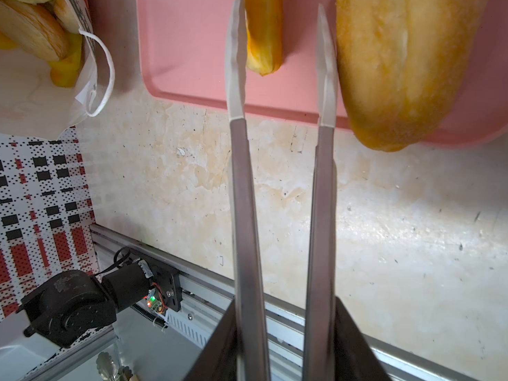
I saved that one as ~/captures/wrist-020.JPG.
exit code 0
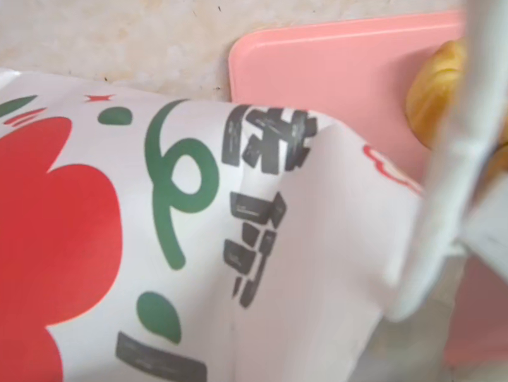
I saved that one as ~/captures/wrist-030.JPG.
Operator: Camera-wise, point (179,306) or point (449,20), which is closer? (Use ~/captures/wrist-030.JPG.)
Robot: That's point (179,306).
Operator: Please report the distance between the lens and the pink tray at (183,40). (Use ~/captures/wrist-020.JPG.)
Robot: I'd estimate 269 mm.
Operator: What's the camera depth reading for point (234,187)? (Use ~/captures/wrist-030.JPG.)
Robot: Point (234,187) sits about 123 mm away.
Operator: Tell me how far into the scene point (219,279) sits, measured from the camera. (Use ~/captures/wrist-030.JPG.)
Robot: Roughly 112 mm from the viewpoint.
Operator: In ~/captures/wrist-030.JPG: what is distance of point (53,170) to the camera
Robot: Estimated at 136 mm.
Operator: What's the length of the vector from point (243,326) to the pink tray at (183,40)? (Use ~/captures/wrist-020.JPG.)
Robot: Around 289 mm, point to point.
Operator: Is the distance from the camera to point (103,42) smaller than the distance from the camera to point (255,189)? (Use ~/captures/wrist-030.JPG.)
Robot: no
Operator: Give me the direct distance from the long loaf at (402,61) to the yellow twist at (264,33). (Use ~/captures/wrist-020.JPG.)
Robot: My estimate is 96 mm.
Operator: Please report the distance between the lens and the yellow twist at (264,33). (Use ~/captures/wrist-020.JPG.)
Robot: About 156 mm from the camera.
